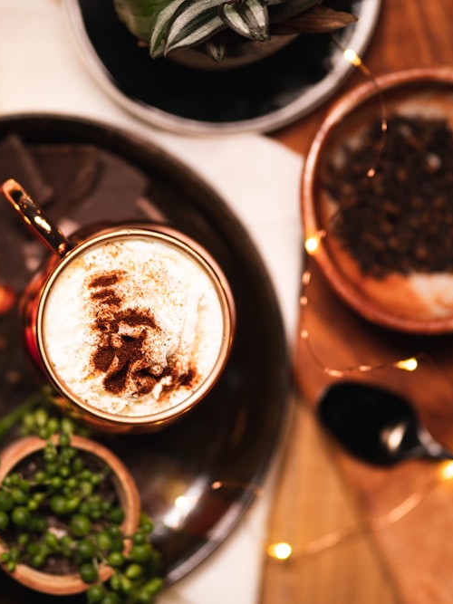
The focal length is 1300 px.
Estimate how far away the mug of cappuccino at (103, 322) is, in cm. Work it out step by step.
Edges: (6, 180), (194, 407)
True size: about 12.9 cm
Size in pixels = sqrt((194 - 6)^2 + (407 - 180)^2) = 295 px
Distance from the camera = focal length * true size / size in pixels = 1300 * 12.9 / 295 = 56.8 cm
